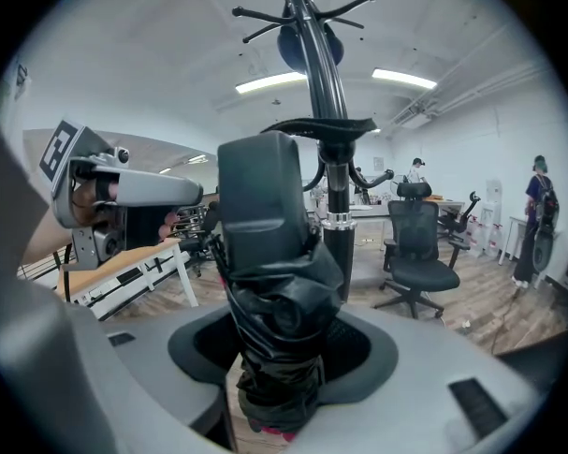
Query: Between the coat rack at (336, 193) and the spot at (211, 284), which is at greater depth? Reply in plain English.
Result: Comparing the spot at (211, 284) and the coat rack at (336, 193), the more distant object is the spot at (211, 284).
Query: How far from the camera would you say the spot at (401, 253) is? Reply in plain English.
Result: As far as I can tell, the spot at (401, 253) is 3.7 feet from the camera.
Query: Tell me how far it is between the coat rack at (336, 193) and the spot at (375, 227). Reply in plain English.
Result: The vector from the coat rack at (336, 193) to the spot at (375, 227) has a length of 11.8 feet.
Query: Find which of the spot at (375, 227) and the spot at (183, 195) lies farther from the camera. Reply in plain English.
Result: In this photo, of the spot at (375, 227) and the spot at (183, 195), the more distant one is the spot at (375, 227).
Query: Which is nearer to the camera, would you say: the spot at (196, 245) or the spot at (360, 249)? Reply in plain English.
Result: Of the spot at (360, 249) and the spot at (196, 245), the one nearer the lens is the spot at (196, 245).
Query: What depth does the camera see the spot at (186, 190) at? Reply in plain English.
Result: The range from the camera to the spot at (186, 190) is 0.4 feet.
Query: Distance between the spot at (211, 284) and the spot at (196, 245) please
Reply in plain English.
Result: A string stretched from the spot at (211, 284) to the spot at (196, 245) would measure 2.0 feet.
Query: Distance from the spot at (183, 195) to the spot at (401, 253)? Reply in plain English.
Result: A straight line from the spot at (401, 253) to the spot at (183, 195) would be 5.4 feet long.
